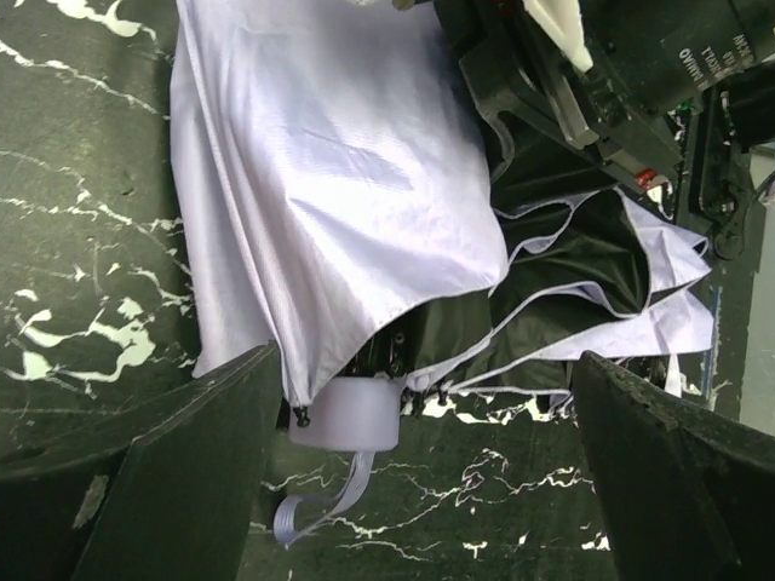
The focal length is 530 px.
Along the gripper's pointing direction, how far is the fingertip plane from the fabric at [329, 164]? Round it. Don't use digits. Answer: Five centimetres
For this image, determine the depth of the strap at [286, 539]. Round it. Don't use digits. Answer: Twenty-two centimetres
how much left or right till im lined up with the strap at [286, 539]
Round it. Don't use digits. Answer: Left by six centimetres
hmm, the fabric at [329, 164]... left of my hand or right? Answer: Left
